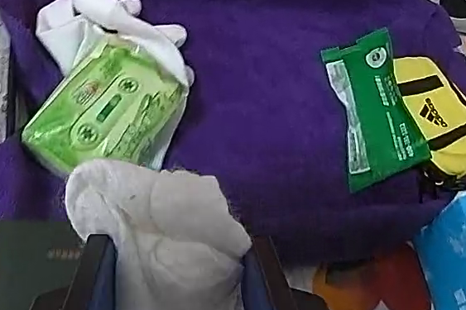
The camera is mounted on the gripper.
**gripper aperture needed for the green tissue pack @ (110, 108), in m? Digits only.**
0.074

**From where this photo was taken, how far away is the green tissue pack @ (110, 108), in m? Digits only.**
0.242

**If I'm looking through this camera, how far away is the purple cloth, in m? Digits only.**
0.317

